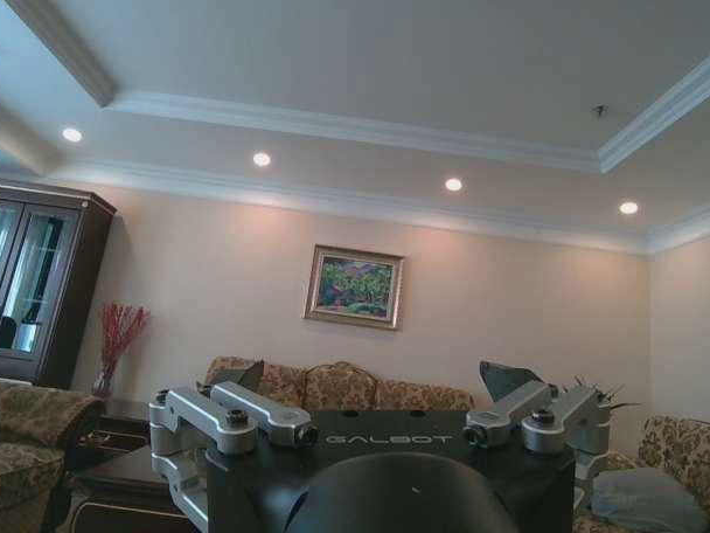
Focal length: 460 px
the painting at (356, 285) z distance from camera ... 395.5 centimeters
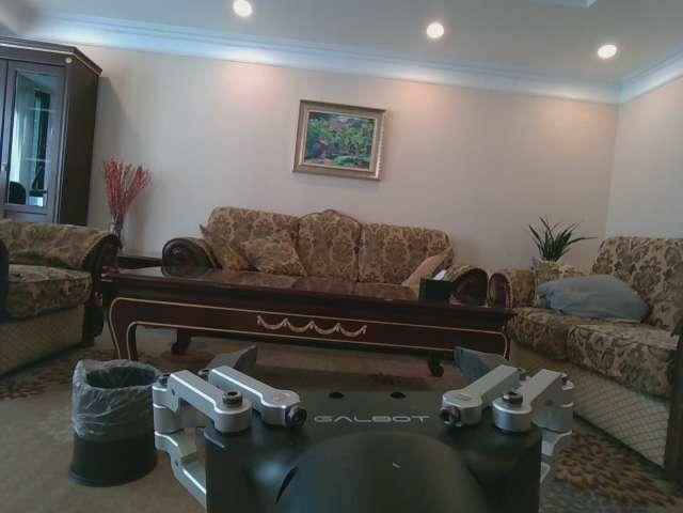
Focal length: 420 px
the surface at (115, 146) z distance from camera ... 374.1 centimeters
